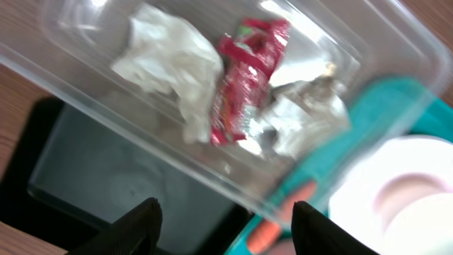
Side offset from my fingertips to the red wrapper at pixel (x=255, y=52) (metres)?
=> Right by 0.028 metres.
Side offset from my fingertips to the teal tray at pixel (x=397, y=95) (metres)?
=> Right by 0.202 metres.
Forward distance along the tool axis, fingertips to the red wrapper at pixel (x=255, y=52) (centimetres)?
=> 15.7 centimetres.
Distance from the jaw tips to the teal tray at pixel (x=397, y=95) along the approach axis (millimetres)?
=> 189 millimetres.
